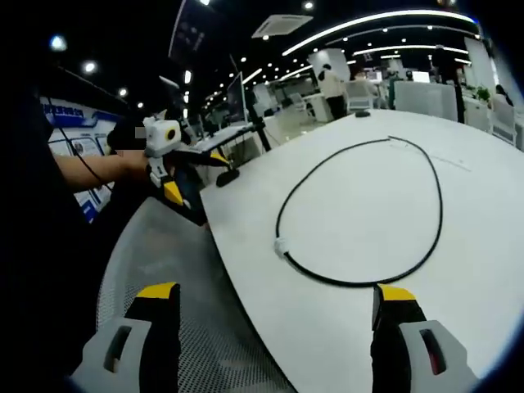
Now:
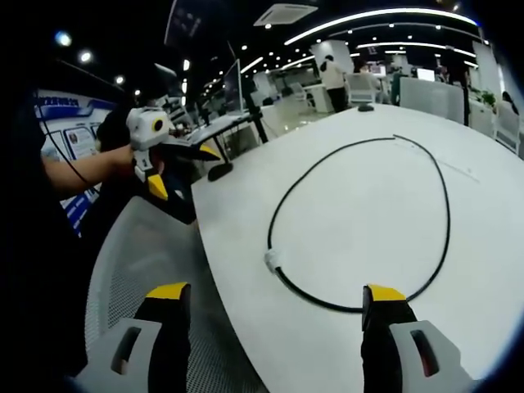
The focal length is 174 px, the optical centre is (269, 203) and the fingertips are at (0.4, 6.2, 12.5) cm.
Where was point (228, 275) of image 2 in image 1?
[241, 272]
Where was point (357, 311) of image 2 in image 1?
[359, 286]
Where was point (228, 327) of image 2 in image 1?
[243, 319]
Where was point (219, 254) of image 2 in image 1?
[231, 250]
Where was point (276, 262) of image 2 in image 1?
[284, 249]
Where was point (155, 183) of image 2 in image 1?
[171, 189]
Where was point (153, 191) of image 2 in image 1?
[168, 197]
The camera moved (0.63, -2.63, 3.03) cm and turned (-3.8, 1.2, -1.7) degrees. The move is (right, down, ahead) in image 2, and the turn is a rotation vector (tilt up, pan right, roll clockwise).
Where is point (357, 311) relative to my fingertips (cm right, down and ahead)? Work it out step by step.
In image 1: (359, 286)
Lens distortion: too large to triangulate
Depth by eye ≈ 15.4 cm
Right of the camera ≈ 10.2 cm
Down from the camera ≈ 12.5 cm
From the fingertips = (right, down, depth) − fingertips = (10.2, 12.5, 15.4) − (0.4, 6.2, 12.5) = (9.8, 6.3, 2.9) cm
Would closing now pinch that exact spot? no
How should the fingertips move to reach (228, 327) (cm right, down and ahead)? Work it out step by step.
In image 1: (243, 319)
Lens distortion: too large to triangulate
Depth by eye ≈ 21.9 cm
Right of the camera ≈ -6.6 cm
Down from the camera ≈ 19.8 cm
From the fingertips = (right, down, depth) − fingertips = (-6.6, 19.8, 21.9) − (0.4, 6.2, 12.5) = (-7.0, 13.6, 9.4) cm
Would closing now pinch that exact spot? no
